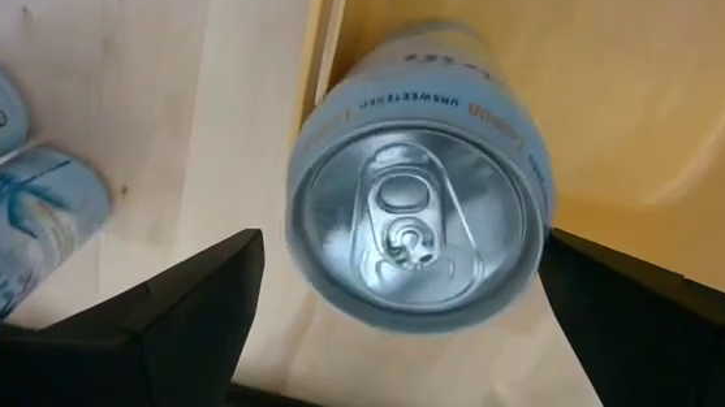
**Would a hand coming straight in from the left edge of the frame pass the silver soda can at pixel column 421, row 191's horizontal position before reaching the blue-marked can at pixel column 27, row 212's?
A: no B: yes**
A

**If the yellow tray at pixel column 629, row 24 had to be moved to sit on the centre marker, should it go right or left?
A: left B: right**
A

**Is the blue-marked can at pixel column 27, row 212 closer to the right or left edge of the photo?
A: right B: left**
B

